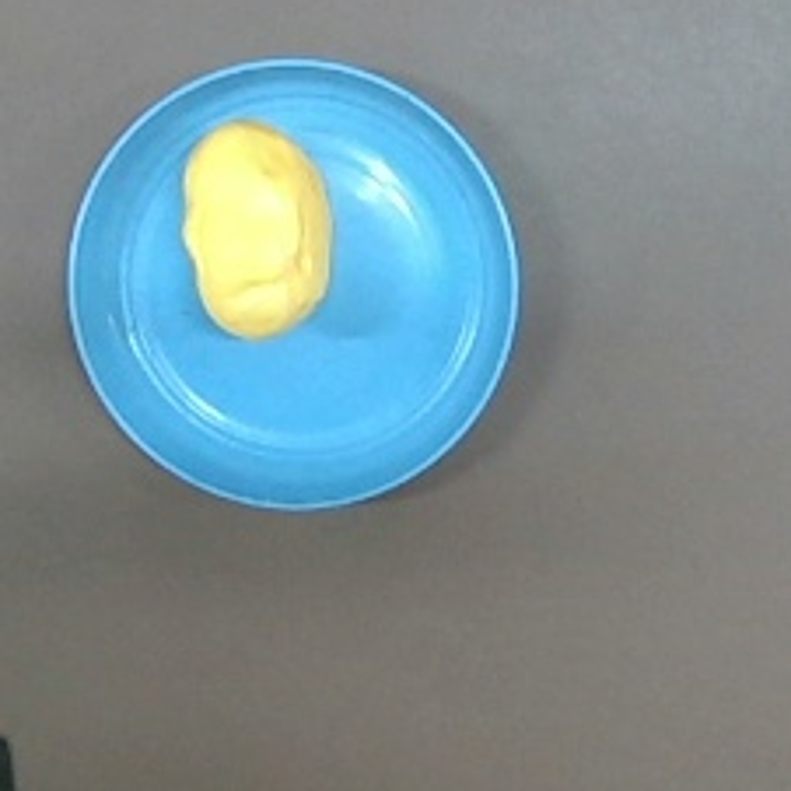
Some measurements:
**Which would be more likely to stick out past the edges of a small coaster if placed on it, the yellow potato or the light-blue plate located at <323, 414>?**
the light-blue plate

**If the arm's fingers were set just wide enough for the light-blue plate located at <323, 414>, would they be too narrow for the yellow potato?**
no

